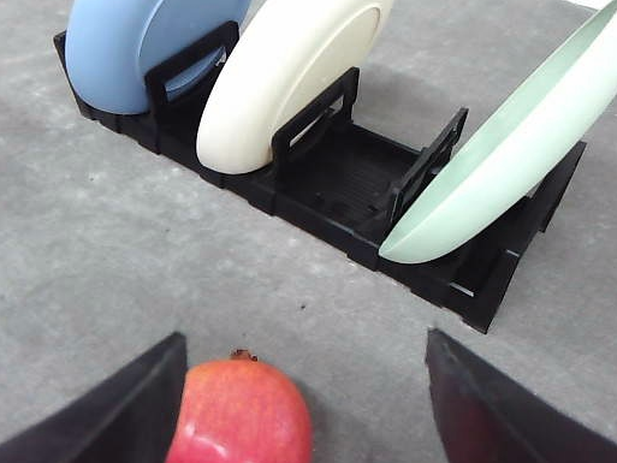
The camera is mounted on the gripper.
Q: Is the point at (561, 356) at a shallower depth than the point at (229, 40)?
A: yep
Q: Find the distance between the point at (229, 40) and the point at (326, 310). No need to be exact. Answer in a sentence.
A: The 3D distance between the point at (229, 40) and the point at (326, 310) comes to 260 mm.
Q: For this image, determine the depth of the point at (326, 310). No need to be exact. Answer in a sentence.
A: From the viewpoint of this photo, the point at (326, 310) is 365 mm away.
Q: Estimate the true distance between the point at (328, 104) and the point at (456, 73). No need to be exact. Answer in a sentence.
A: The Euclidean distance from the point at (328, 104) to the point at (456, 73) measures 201 mm.
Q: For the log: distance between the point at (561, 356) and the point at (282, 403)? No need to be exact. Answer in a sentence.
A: The straight-line distance between the point at (561, 356) and the point at (282, 403) is 190 mm.
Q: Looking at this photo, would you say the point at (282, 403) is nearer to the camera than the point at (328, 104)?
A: yep
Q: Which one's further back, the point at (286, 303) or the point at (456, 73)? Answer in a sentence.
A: Between the point at (286, 303) and the point at (456, 73), the more distant from the lens is the point at (456, 73).
